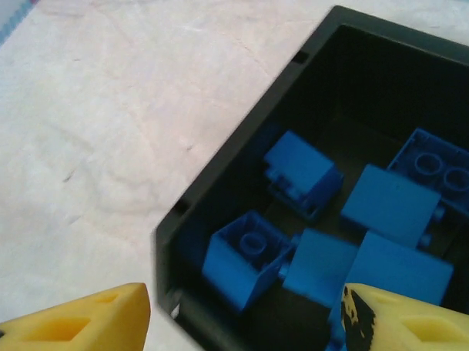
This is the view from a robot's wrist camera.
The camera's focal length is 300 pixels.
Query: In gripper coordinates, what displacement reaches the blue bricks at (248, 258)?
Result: Right 0.1 inches, then down 1.1 inches, then forward 2.2 inches
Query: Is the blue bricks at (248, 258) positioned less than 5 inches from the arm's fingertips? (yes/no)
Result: Yes
